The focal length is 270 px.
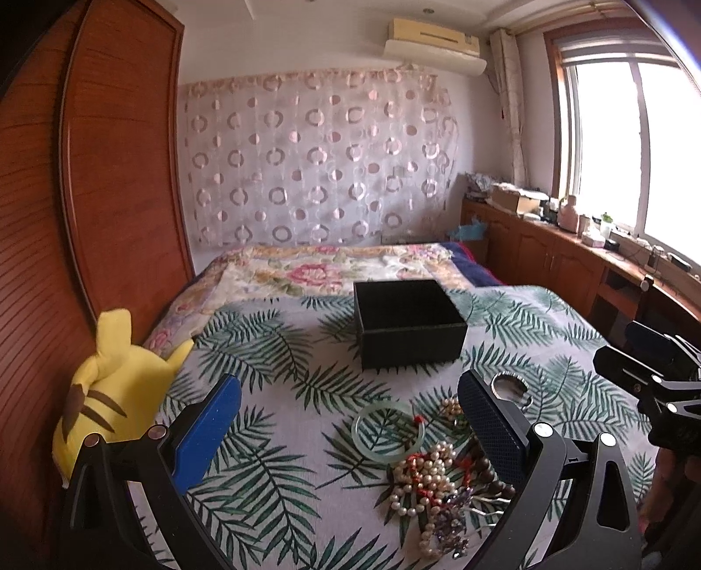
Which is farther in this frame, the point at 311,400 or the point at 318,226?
the point at 318,226

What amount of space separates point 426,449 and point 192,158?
2378 mm

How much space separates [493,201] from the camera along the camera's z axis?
1760mm

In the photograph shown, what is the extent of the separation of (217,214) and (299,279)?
1311 mm

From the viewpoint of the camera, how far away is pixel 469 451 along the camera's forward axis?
220 mm

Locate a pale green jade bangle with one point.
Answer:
(387,434)

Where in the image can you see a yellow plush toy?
(109, 377)

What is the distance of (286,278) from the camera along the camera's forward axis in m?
1.20

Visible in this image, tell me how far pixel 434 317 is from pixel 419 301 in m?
0.04

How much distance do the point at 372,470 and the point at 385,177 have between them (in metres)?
2.14

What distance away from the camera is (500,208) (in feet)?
5.53

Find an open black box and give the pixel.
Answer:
(410, 324)

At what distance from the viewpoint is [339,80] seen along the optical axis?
5.181 feet

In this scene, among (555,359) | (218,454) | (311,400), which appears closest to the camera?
(218,454)

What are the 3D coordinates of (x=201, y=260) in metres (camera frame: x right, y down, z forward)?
(-1.308, -0.334, 2.112)

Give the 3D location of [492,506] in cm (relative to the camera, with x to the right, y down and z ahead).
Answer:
(12.9, 18.8, 16.3)

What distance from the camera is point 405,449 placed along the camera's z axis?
0.776 ft

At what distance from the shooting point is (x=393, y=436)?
0.25 m

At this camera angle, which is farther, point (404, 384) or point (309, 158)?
point (309, 158)

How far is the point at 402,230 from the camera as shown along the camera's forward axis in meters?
2.23

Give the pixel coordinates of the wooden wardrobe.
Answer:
(109, 175)
